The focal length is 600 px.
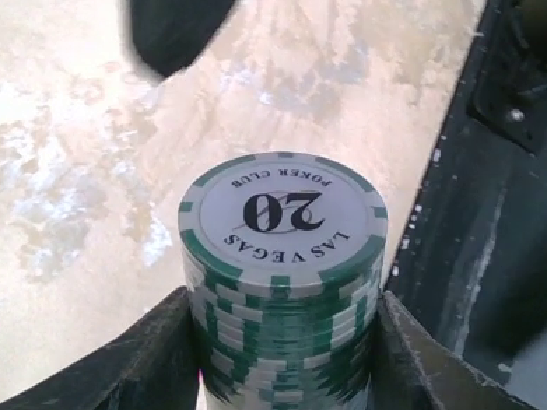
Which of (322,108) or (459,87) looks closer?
(322,108)

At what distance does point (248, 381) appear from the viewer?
11.7 cm

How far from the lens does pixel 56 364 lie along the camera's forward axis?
30.0cm

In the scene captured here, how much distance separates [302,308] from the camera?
102 millimetres

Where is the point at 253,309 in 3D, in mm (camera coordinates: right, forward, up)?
(-3, 103, -18)

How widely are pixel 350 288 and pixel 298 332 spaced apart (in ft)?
0.039

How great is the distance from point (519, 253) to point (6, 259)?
13.04 inches

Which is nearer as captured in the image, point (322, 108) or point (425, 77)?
point (322, 108)

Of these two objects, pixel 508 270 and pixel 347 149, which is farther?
pixel 508 270

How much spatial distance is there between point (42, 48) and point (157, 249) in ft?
0.399

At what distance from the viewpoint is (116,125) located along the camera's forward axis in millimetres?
332

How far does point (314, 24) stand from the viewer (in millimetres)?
396

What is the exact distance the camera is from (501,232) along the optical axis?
42.0 cm

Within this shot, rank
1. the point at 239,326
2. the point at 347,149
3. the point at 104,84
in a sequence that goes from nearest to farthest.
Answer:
1. the point at 239,326
2. the point at 104,84
3. the point at 347,149

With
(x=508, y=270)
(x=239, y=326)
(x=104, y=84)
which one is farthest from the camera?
(x=508, y=270)

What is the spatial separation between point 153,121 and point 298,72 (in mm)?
101

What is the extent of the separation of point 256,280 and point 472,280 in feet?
1.101

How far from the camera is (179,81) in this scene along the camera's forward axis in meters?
0.352

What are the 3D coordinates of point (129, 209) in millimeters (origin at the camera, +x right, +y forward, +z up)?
(-76, 327, -2)

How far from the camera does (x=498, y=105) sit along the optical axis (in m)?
0.436

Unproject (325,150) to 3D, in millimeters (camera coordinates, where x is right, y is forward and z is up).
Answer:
(34, 383, 35)

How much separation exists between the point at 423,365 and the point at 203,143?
0.271 metres

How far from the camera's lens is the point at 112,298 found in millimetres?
315
